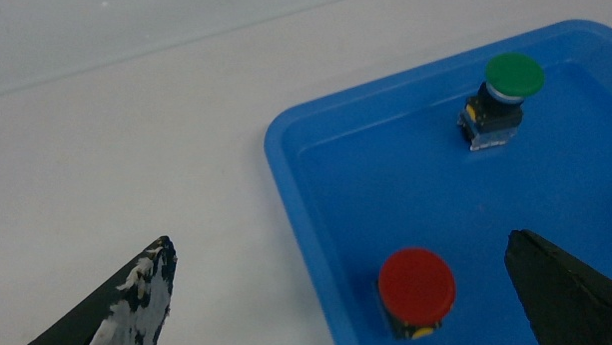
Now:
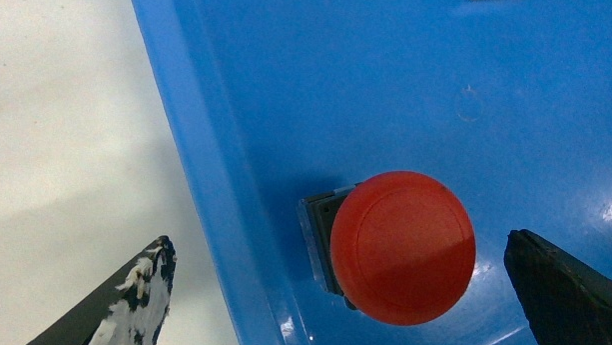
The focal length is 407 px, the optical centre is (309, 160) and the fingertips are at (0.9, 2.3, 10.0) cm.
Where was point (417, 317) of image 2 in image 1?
[427, 313]
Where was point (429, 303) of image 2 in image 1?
[433, 305]
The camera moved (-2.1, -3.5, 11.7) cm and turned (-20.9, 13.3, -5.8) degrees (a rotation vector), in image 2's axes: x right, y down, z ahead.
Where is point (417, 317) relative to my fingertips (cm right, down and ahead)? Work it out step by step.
Same point in image 1: (427, 313)
Lens distortion: small
Corrected for the turn = (427, 313) rotated by (20.9, -13.3, 5.8) degrees = (317, 160)
Shift in y = 160 − 317 = -157 px
Pixels from centre = 160 − 160 = 0 px
Depth = (focal length × move down − pixels from centre × move ahead) ÷ shift = (407 × (-3.5) − 0 × 11.7) ÷ (-157) = (-1424.5 − 0) ÷ (-157) = -1424.5 ÷ (-157) = 9.1 cm
Right of the camera = (x − centre x) × depth ÷ focal length = (417 − 309) × 9.1 ÷ 407 = 2.4 cm
Down from the camera = (y − centre y) × depth ÷ focal length = (317 − 160) × 9.1 ÷ 407 = 3.5 cm
Offset = (right, down, depth) − fingertips = (2.4, 3.5, 9.1) − (0.9, 2.3, 10.0) = (1.5, 1.2, -0.9) cm
Would closing now pinch that exact spot? yes
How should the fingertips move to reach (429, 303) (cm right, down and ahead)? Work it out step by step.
Same point in image 1: (433, 305)
Lens distortion: small
Corrected for the turn = (433, 305) rotated by (20.9, -13.3, 5.8) degrees = (323, 154)
Shift in y = 154 − 303 = -149 px
Pixels from centre = 154 − 160 = -6 px
Depth = (focal length × move down − pixels from centre × move ahead) ÷ shift = (407 × (-3.5) − (-6) × 11.7) ÷ (-149) = (-1424.5 − (-70.2)) ÷ (-149) = -1354.3 ÷ (-149) = 9.1 cm
Right of the camera = (x − centre x) × depth ÷ focal length = (429 − 309) × 9.1 ÷ 407 = 2.7 cm
Down from the camera = (y − centre y) × depth ÷ focal length = (303 − 160) × 9.1 ÷ 407 = 3.2 cm
Offset = (right, down, depth) − fingertips = (2.7, 3.2, 9.1) − (0.9, 2.3, 10.0) = (1.8, 0.9, -0.9) cm
Would closing now pinch that exact spot? yes
